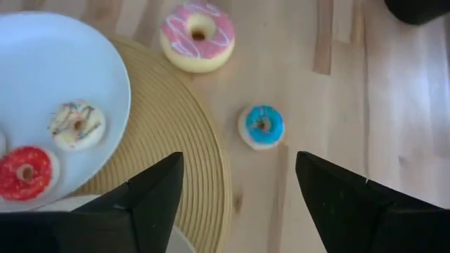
- Is this statement true or false: the blue-iced donut at (261,123) is not to the right of the red mini donut at (29,164)?
- False.
- From the camera's view, which side of the red mini donut at (29,164) should you push, left or right, to slide it toward the blue-iced donut at (261,123)?
- Left.
- Which has less clearance from the photo's top edge, the blue-iced donut at (261,123) or the red mini donut at (29,164)?
- The blue-iced donut.
